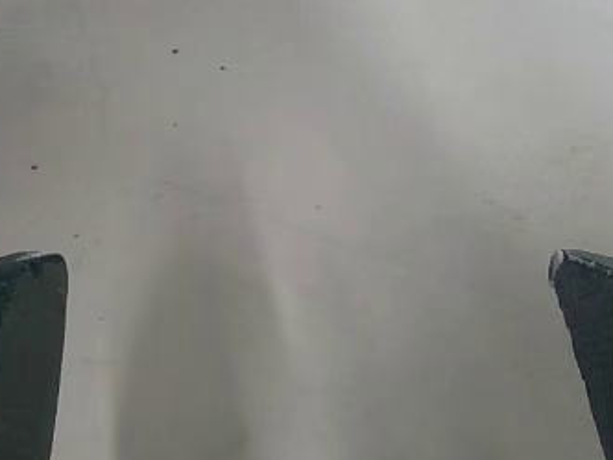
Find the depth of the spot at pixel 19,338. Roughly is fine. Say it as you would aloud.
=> Seven centimetres.
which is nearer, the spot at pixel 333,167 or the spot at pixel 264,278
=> The spot at pixel 264,278.
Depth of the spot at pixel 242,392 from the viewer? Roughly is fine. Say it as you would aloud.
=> Eleven centimetres.
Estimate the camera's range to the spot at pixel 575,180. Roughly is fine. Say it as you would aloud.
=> Fifteen centimetres.
